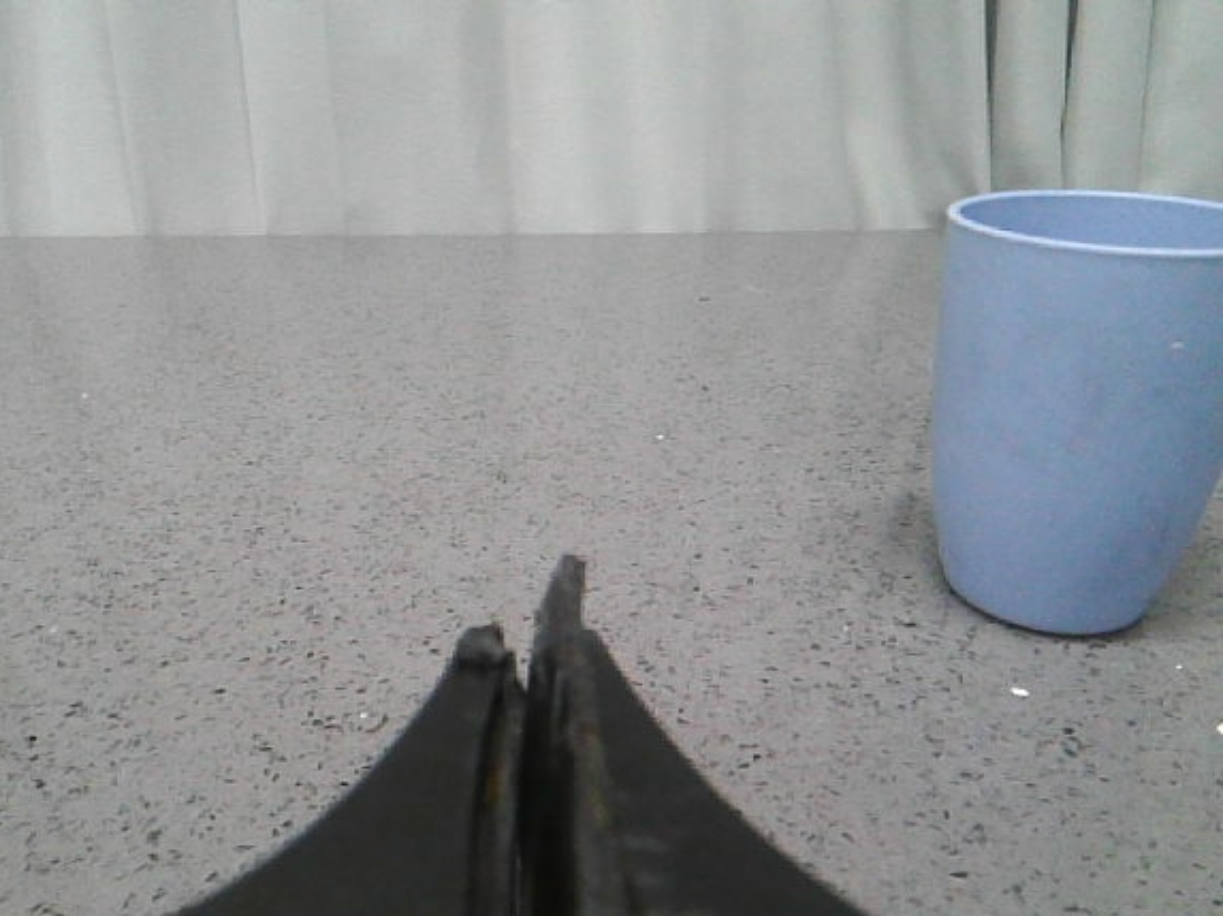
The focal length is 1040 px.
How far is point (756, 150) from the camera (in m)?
0.745
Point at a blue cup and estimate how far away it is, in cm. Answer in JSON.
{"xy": [1078, 368], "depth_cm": 24.3}
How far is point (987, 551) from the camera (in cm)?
28.1
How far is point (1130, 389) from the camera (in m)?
0.242
